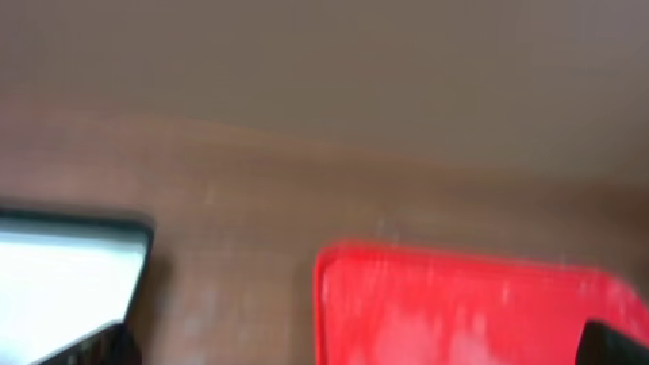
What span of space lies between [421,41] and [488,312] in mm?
364

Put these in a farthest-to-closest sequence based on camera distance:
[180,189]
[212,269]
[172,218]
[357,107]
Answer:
1. [357,107]
2. [180,189]
3. [172,218]
4. [212,269]

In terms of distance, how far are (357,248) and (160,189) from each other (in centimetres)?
23.5

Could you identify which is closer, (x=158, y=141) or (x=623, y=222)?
(x=158, y=141)

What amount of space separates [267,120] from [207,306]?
0.33m

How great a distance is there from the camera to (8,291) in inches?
14.84

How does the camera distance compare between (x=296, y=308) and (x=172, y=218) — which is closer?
(x=296, y=308)

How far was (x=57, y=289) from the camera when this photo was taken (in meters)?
0.39

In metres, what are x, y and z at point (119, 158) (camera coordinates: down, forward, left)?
(-0.028, 0.549, 0.246)

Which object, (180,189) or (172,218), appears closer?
(172,218)

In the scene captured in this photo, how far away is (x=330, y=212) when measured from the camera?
0.55m

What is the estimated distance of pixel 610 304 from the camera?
0.50m

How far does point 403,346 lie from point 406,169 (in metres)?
0.31

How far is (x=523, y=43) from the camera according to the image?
1.977ft

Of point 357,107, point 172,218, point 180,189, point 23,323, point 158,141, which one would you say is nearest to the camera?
point 23,323

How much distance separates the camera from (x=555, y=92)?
65.2 centimetres

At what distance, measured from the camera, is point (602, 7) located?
57.6cm

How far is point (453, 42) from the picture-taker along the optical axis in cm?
59.7

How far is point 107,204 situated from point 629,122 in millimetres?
779

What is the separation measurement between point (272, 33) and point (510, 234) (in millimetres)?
417

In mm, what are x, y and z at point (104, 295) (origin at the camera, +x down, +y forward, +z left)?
(97, 389, 187)

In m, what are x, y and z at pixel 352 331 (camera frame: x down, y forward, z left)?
(0.140, 0.408, -0.026)

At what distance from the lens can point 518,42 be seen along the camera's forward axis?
0.60 metres
